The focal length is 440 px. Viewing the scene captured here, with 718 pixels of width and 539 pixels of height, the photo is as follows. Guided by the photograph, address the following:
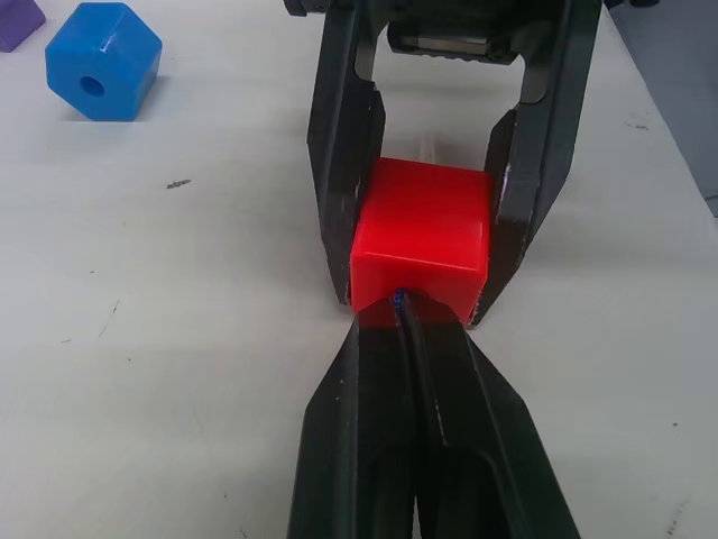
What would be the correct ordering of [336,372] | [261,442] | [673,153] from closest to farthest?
[336,372]
[261,442]
[673,153]

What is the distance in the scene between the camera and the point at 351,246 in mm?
104

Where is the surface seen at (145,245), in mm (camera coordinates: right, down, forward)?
(-65, -7, 135)

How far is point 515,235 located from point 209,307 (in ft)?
0.267

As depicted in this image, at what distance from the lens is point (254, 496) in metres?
0.094

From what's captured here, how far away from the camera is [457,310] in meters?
0.102

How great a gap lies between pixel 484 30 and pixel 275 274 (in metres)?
0.084

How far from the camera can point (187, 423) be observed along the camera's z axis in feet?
0.340

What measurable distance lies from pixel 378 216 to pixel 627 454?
0.255 ft

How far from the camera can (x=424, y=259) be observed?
9.3 centimetres

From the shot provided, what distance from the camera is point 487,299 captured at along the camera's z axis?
106 millimetres

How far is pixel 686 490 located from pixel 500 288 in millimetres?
58

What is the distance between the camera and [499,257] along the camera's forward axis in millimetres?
100

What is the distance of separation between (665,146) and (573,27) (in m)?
0.095

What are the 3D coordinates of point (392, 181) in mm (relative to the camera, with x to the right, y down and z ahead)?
(8, -21, 107)

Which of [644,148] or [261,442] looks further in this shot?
[644,148]

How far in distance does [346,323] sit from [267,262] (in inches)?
1.22

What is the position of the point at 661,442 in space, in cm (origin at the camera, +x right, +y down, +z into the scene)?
(6.9, 4.0, 10.0)

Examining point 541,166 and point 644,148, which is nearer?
point 541,166

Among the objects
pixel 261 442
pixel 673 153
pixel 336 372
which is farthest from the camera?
pixel 673 153

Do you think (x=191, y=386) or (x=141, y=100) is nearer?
(x=191, y=386)

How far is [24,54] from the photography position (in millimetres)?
203

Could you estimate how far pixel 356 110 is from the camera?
101mm
